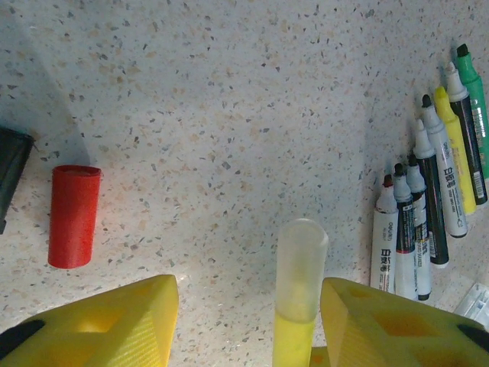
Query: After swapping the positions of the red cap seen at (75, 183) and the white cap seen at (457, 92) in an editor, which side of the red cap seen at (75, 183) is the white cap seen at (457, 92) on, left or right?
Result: Left
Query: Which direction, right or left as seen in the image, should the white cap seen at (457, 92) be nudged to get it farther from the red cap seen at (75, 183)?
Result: Right
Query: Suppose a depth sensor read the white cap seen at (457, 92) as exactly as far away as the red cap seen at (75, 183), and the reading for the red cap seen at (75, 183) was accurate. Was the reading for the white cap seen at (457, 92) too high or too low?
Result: Too low
